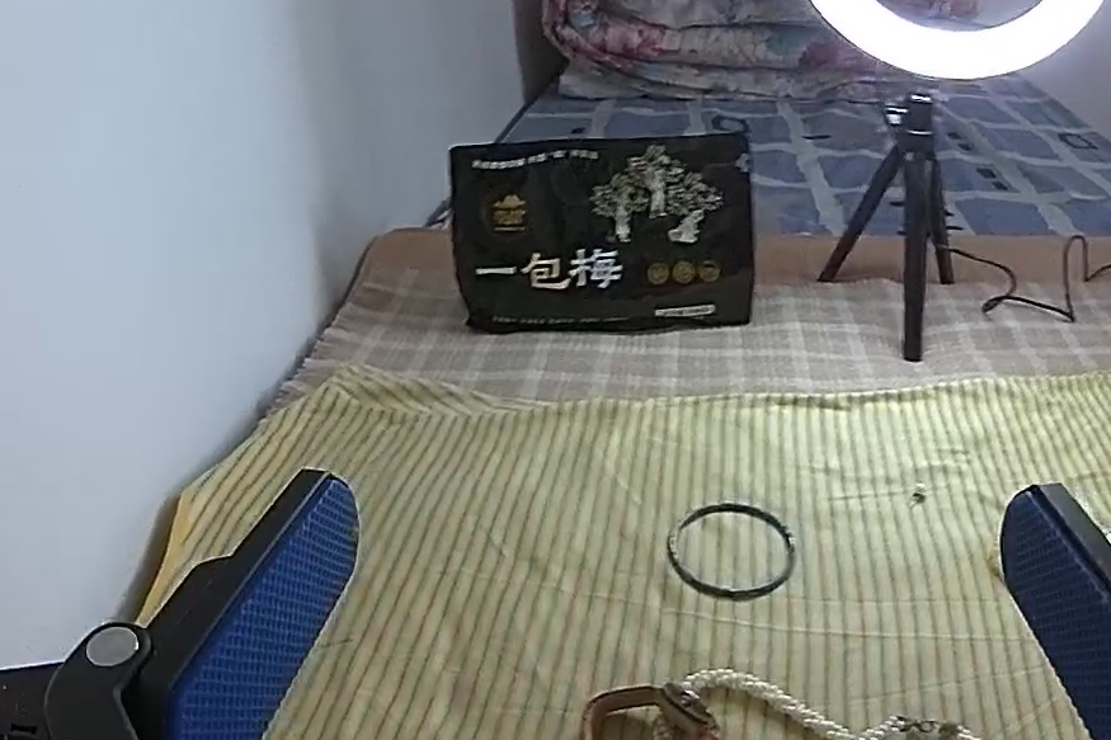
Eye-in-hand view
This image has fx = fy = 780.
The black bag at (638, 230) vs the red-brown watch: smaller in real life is the red-brown watch.
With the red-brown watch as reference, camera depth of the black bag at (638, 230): farther.
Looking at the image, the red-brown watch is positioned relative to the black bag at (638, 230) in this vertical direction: down.
